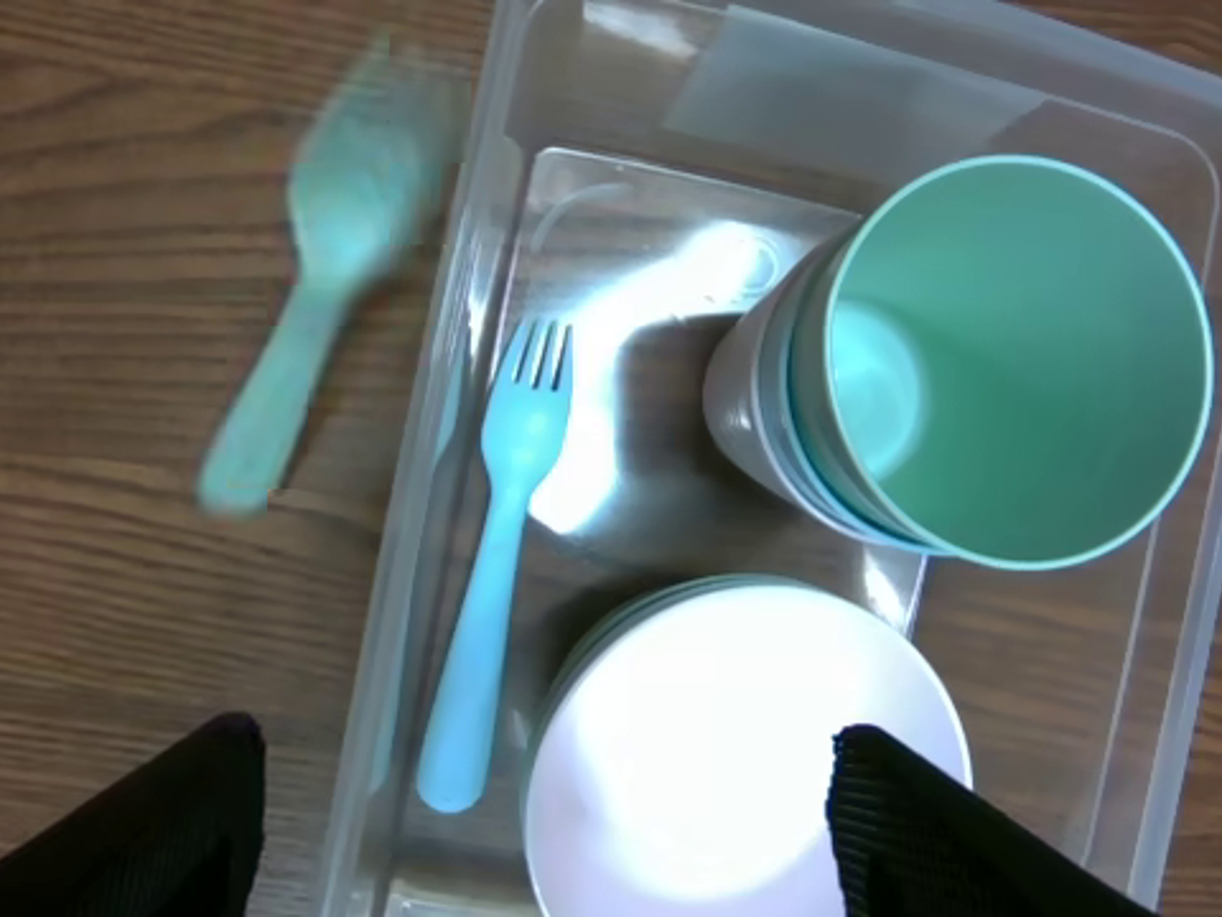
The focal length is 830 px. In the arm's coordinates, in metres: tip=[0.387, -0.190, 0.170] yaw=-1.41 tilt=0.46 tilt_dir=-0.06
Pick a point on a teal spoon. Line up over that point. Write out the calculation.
Teal spoon: pixel (311, 278)
Going straight down, the gripper lands at: (495, 567)
Gap right in the picture ≈ -0.058 m
Gap up in the picture ≈ 0.090 m
Picture right, in the arm's axes = (cos(yaw), sin(yaw)) = (cos(-1.41), sin(-1.41)) = (0.160, -0.987)
Picture up, in the arm's axes = (-sin(yaw), cos(yaw)) = (0.987, 0.160)
Move = gap right × picture right + gap up × picture up = -0.058 × (0.160, -0.987) + 0.090 × (0.987, 0.160) = (0.080, 0.072) m
Goal = tip + move = (0.387, -0.190) + (0.080, 0.072) = (0.467, -0.118) m
Length of the move = √(0.080² + 0.072²) = 0.108 m
Already lined up (within 0.02 m)? 0.108 ≥ 0.02, so no
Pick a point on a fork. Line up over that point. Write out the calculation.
Fork: pixel (497, 602)
Going straight down, the gripper lands at: (495, 567)
Gap right in the picture ≈ 0.001 m
Gap up in the picture ≈ -0.010 m
Picture right, in the arm's axes = (cos(yaw), sin(yaw)) = (cos(-1.41), sin(-1.41)) = (0.160, -0.987)
Picture up, in the arm's axes = (-sin(yaw), cos(yaw)) = (0.987, 0.160)
Move = gap right × picture right + gap up × picture up = 0.001 × (0.160, -0.987) + (-0.010) × (0.987, 0.160) = (-0.010, -0.003) m
Goal = tip + move = (0.387, -0.190) + (-0.010, -0.003) = (0.377, -0.193) m
Length of the move = √((-0.010)² + (-0.003)²) = 0.010 m
Already lined up (within 0.02 m)? 0.010 < 0.02, so yes
